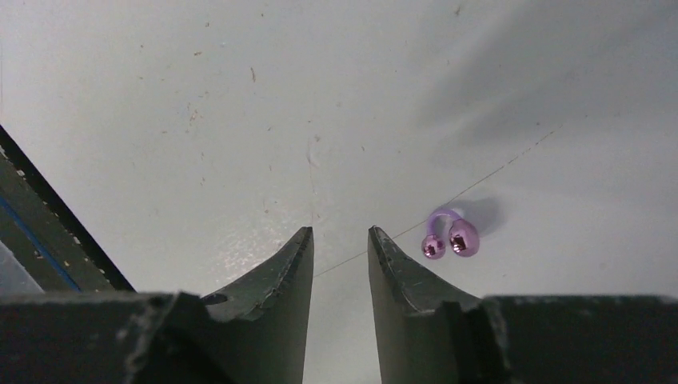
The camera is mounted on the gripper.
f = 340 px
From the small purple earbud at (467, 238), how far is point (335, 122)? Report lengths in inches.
3.5 inches
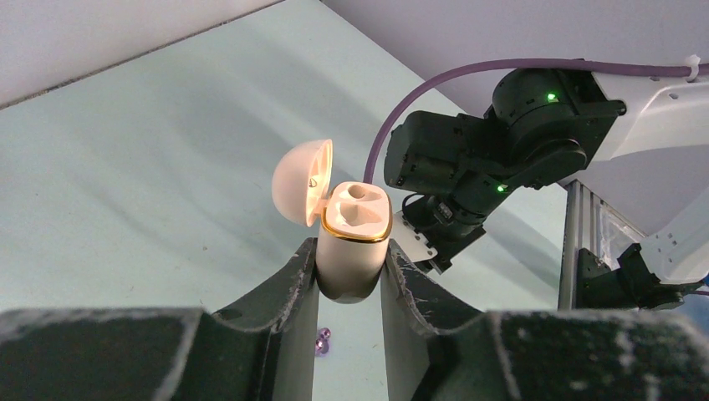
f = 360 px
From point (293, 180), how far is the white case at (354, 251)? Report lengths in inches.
1.1 inches
